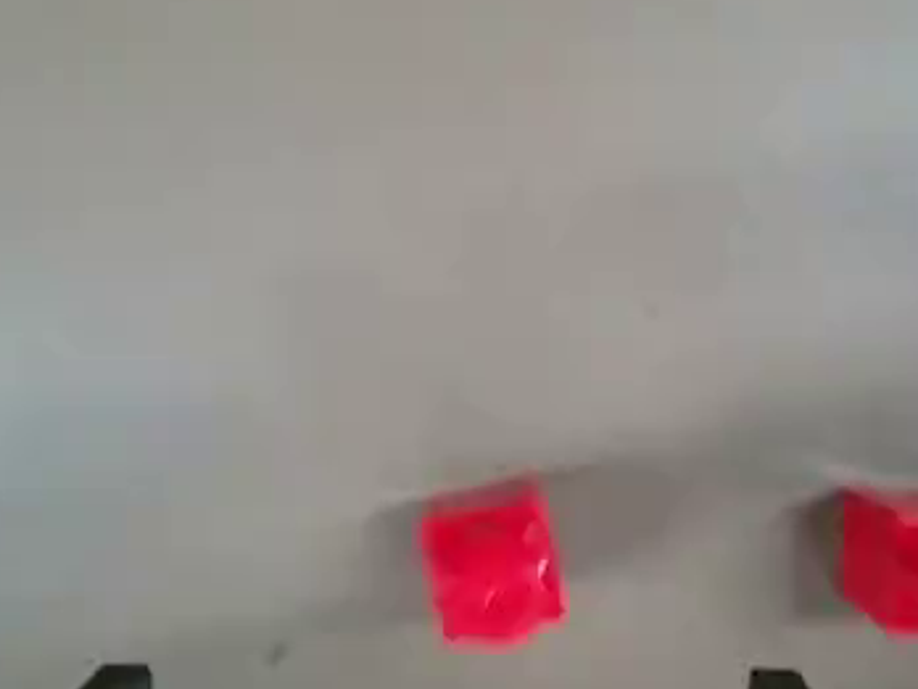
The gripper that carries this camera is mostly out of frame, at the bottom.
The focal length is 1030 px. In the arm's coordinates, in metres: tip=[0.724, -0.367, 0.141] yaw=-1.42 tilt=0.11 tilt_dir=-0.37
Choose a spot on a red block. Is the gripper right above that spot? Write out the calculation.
Red block: pixel (491, 555)
Where the gripper would land: (462, 530)
Error right in the picture ≈ 0.007 m
Error up in the picture ≈ -0.005 m
Picture right, in the arm's axes = (cos(yaw), sin(yaw)) = (cos(-1.42), sin(-1.42)) = (0.150, -0.989)
Picture up, in the arm's axes = (-sin(yaw), cos(yaw)) = (0.989, 0.150)
Move = error right * picture right + error up * picture up = 0.007 * (0.150, -0.989) + (-0.005) * (0.989, 0.150) = (-0.004, -0.008) m
Goal = tip + move = (0.724, -0.367) + (-0.004, -0.008) = (0.720, -0.375) m
Length of the move = sqrt((-0.004)^2 + (-0.008)^2) = 0.009 m
Lined up (within 0.02 m)? 0.009 < 0.02, so yes
